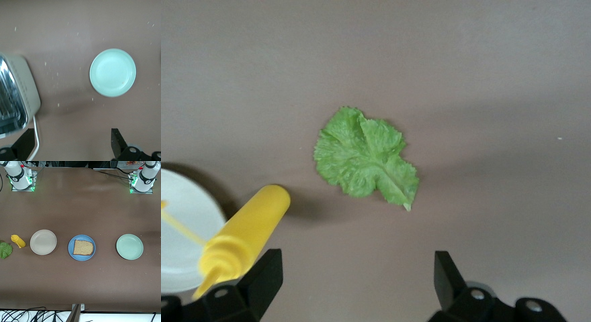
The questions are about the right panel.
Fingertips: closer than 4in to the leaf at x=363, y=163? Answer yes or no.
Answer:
No
